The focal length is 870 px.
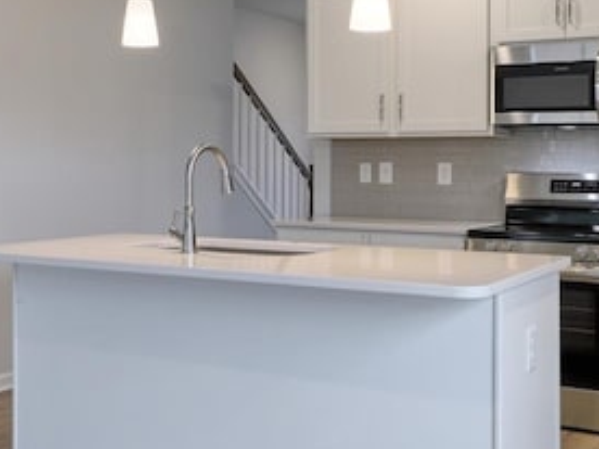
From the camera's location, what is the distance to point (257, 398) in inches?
111

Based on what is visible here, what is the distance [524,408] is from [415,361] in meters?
0.37

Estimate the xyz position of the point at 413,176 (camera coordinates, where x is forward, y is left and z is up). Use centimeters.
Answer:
(511, -67, 28)

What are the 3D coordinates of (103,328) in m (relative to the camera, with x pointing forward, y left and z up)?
(3.14, 0.69, -0.36)

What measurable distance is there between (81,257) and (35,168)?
2.18 m

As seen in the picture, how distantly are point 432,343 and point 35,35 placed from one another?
129 inches

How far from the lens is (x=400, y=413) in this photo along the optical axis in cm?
258

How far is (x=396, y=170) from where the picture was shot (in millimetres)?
5164

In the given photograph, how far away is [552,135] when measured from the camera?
461 centimetres

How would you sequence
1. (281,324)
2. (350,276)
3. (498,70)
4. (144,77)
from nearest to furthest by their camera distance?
(350,276), (281,324), (498,70), (144,77)

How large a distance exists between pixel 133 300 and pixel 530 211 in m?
2.43

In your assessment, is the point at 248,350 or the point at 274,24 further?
the point at 274,24

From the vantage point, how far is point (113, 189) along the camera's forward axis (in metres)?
5.44

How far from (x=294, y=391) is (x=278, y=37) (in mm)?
6824

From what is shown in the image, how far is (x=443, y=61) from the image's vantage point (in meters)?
4.59

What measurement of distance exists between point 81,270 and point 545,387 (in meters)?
1.63

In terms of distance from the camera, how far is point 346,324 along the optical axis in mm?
2645

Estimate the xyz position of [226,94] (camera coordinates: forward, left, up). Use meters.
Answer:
(6.36, 0.53, 0.96)

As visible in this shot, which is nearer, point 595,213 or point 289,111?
point 595,213

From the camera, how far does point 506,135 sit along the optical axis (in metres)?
4.72

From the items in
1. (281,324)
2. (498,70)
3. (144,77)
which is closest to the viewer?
(281,324)

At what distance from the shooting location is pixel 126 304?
3.08 meters

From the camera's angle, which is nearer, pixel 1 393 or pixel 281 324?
pixel 281 324
